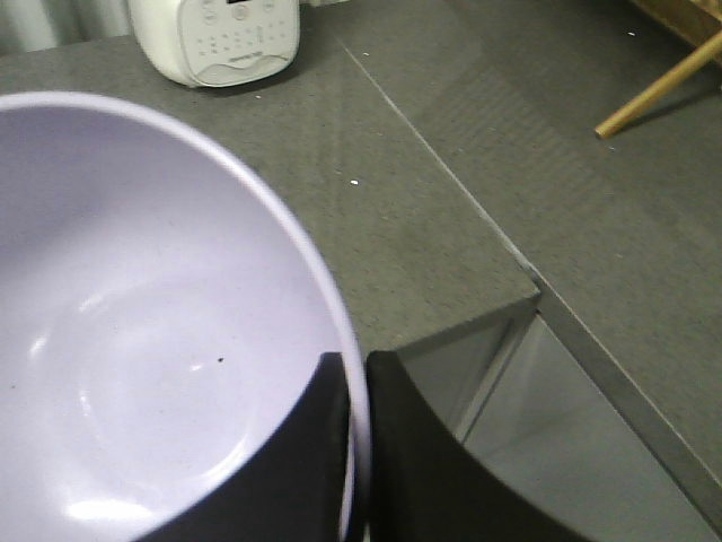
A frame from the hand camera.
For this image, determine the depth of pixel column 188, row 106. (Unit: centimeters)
Roughly 74.8 centimeters.
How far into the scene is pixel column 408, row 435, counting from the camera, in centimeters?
It's about 8.4 centimeters away.
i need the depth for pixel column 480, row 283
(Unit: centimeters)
The depth is 57.4 centimeters.
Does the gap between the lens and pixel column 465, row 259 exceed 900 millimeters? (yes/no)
No.
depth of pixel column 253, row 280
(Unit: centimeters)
Close to 15.5 centimeters.
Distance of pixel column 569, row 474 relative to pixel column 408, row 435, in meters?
Close to 0.672 meters.
